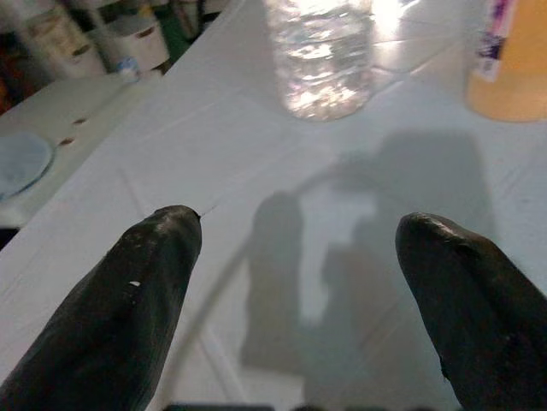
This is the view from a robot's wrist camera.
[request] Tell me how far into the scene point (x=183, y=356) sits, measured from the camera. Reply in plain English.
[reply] The z-distance from the camera to point (x=183, y=356) is 133 millimeters.
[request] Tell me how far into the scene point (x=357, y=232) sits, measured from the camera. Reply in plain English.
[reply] The z-distance from the camera to point (x=357, y=232) is 161 millimeters.
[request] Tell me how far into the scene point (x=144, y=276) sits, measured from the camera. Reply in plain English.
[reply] The z-distance from the camera to point (x=144, y=276) is 67 millimeters.
